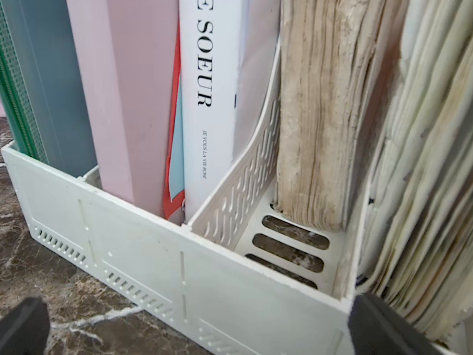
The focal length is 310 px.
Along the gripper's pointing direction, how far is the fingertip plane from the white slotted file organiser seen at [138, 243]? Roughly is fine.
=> Roughly 0.08m
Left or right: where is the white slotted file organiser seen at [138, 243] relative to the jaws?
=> Left
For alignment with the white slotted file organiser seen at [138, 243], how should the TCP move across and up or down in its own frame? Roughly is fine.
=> Left by 0.03m / down by 0.05m
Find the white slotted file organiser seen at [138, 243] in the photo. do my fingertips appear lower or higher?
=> Lower
